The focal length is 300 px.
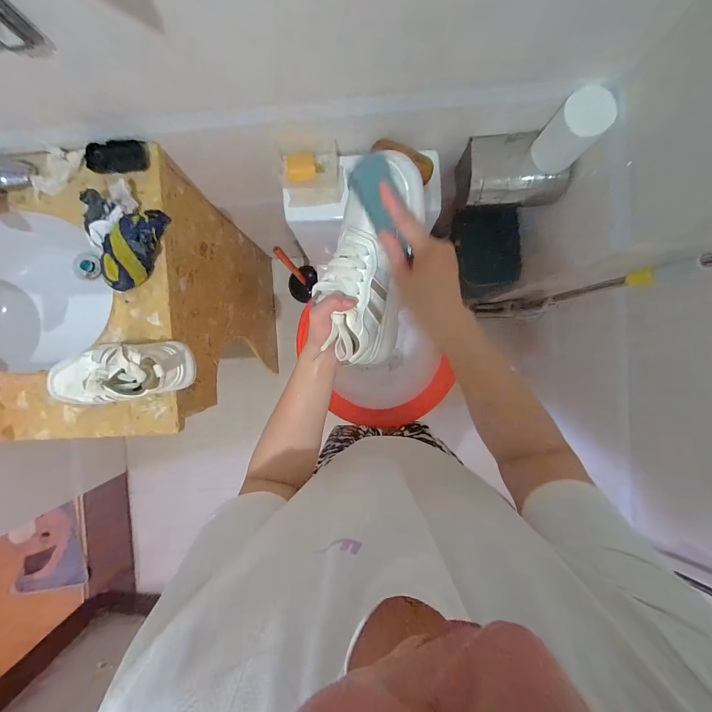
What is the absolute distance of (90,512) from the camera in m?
1.53

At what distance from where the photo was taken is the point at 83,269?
2.540 feet

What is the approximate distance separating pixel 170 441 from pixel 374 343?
1484 mm

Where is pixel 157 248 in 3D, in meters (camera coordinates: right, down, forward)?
(-0.384, -0.208, 0.587)

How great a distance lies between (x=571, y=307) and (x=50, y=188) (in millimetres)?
1269

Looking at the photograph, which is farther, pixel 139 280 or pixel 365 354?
pixel 139 280

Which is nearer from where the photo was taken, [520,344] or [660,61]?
[660,61]

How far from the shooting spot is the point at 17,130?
60.1cm

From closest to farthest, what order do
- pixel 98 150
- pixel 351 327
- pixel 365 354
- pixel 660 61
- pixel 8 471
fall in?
pixel 351 327
pixel 365 354
pixel 660 61
pixel 98 150
pixel 8 471

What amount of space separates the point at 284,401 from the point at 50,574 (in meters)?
2.10

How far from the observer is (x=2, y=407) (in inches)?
24.81

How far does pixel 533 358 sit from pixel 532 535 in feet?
3.19

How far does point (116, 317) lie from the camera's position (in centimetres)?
61.0

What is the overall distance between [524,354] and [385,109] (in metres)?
0.91

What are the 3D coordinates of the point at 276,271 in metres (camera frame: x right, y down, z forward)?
(-0.374, -0.395, 1.420)

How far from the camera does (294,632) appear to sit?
20.3cm

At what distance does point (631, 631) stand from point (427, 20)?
31.58 inches

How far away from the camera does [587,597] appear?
0.671 feet

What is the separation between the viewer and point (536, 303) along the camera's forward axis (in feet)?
3.31

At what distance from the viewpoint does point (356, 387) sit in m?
0.94

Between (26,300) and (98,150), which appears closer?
(98,150)

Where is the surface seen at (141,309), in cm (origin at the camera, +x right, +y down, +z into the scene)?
(-43.1, -9.4, 61.2)

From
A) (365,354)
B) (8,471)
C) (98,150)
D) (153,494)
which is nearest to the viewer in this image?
(365,354)
